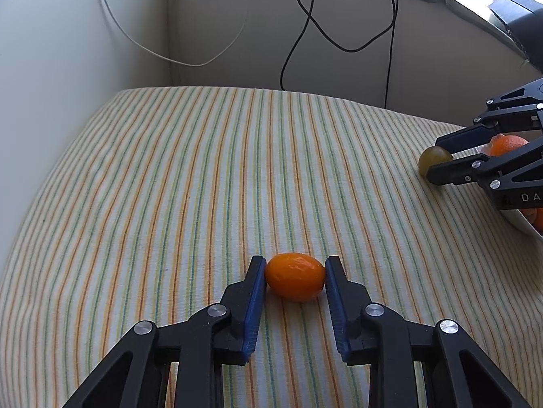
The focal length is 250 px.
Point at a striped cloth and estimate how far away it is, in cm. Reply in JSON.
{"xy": [147, 189], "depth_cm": 14.2}
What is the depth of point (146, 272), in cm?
11.0
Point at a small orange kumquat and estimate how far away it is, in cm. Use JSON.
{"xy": [295, 276], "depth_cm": 10.7}
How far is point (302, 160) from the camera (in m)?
0.181
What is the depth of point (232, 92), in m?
0.230
